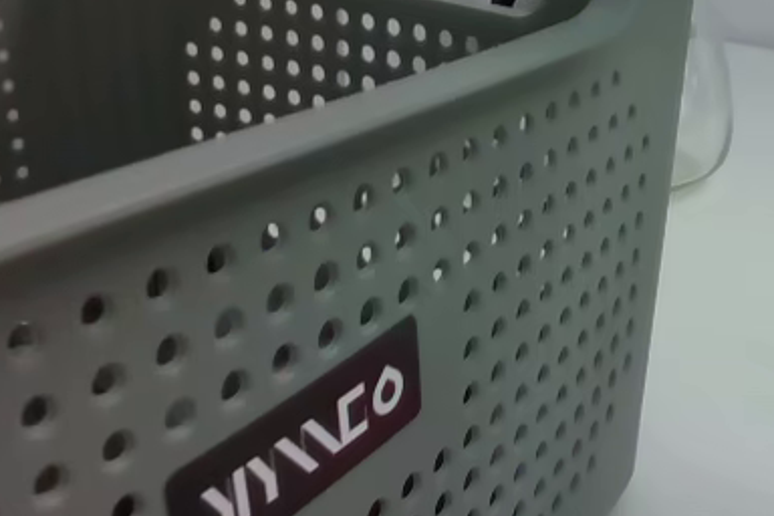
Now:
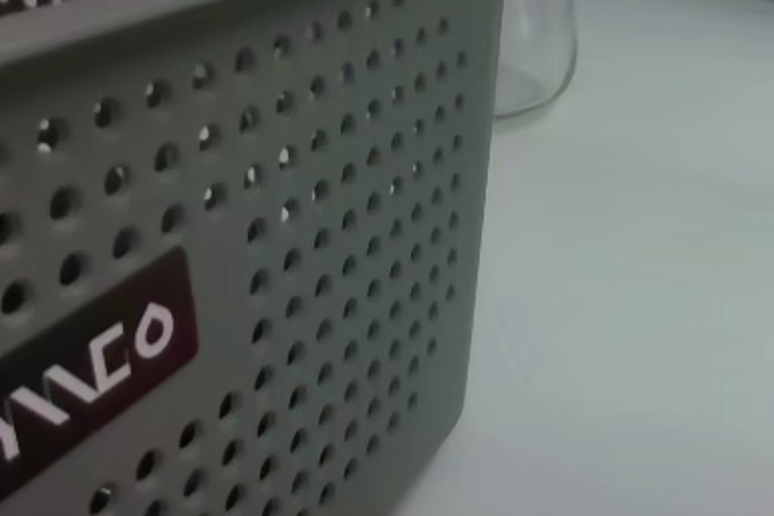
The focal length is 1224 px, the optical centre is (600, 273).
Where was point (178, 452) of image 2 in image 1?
[400, 501]
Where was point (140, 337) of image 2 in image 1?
[376, 396]
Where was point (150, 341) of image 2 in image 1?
[384, 400]
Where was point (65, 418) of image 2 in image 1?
[315, 466]
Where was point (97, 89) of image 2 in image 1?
[356, 177]
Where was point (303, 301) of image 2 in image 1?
[505, 365]
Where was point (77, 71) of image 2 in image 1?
[343, 162]
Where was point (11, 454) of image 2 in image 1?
[271, 497]
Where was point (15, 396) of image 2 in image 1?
[278, 445]
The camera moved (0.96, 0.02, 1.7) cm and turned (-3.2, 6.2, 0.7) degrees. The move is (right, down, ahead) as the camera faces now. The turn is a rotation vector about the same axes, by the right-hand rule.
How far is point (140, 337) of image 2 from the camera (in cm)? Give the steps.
Same point in image 1: (376, 396)
Lens distortion: small
Without the rotation = (376, 396) rotated by (3.2, -6.2, -0.7) degrees = (238, 333)
Parallax in x = 238 − 140 = 98 px
Pixels from centre = 238 − 600 = -362 px
Depth = (focal length × move right − pixels from centre × move ahead) ÷ parallax = (1224 × 0.96 − (-362) × 1.7) ÷ 98 = (1175.04 − (-615.4)) ÷ 98 = 1790.44 ÷ 98 = 18.3 cm
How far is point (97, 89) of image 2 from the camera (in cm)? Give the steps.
Same point in image 1: (356, 177)
Lens distortion: small
Without the rotation = (356, 177) rotated by (3.2, -6.2, -0.7) degrees = (211, 108)
Parallax in x = 211 − 97 = 114 px
Pixels from centre = 211 − 600 = -389 px
Depth = (focal length × move right − pixels from centre × move ahead) ÷ parallax = (1224 × 0.96 − (-389) × 1.7) ÷ 114 = (1175.04 − (-661.3)) ÷ 114 = 1836.34 ÷ 114 = 16.1 cm
